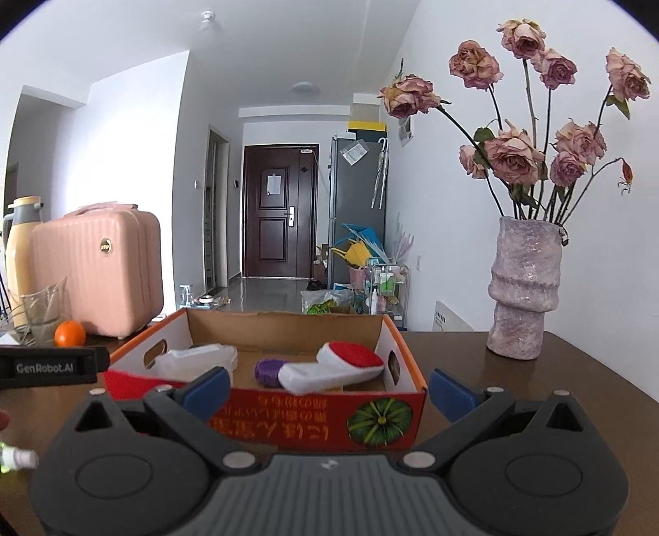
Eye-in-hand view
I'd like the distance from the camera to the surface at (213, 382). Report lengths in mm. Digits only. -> 113
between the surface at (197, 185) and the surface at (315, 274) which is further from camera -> surface at (315, 274)
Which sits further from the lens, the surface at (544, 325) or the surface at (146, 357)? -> surface at (544, 325)
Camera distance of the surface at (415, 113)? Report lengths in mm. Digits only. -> 338
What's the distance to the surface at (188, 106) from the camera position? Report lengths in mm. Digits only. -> 2346
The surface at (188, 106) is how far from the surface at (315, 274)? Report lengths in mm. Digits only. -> 2888
